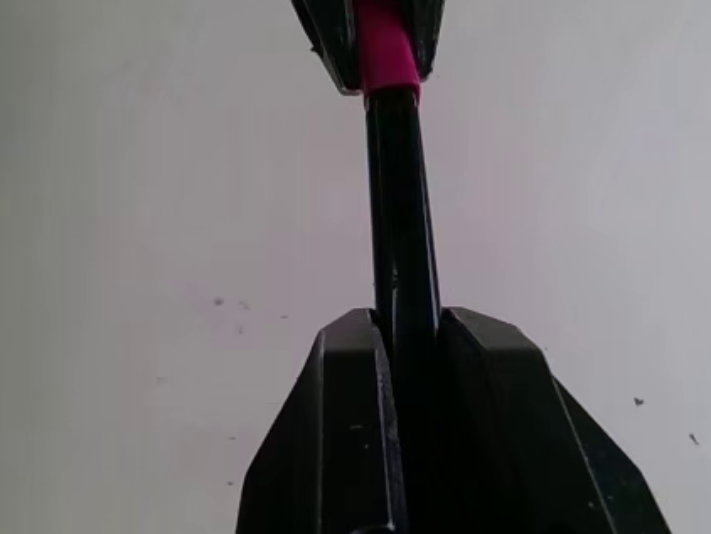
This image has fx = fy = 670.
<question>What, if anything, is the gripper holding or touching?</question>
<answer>The gripper appears to be holding a slender, dark, rod-like object.</answer>
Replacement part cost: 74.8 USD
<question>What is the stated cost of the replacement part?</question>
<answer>The stated cost of the replacement part is 74.8 USD.</answer>
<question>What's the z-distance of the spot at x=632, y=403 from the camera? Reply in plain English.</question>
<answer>Around 204 millimetres.</answer>
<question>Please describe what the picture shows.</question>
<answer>The picture shows dark gripper jaws and a slender dark rod-like object with a pink piece at its upper end, against a pale surface marked by a few small dark specks.</answer>
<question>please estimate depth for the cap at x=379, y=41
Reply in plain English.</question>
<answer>Somewhere near 113 millimetres.</answer>
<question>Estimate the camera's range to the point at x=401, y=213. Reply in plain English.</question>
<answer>Roughly 99 millimetres.</answer>
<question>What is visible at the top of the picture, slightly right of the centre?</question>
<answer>It is a pink cylindrical piece flanked by dark gripper parts.</answer>
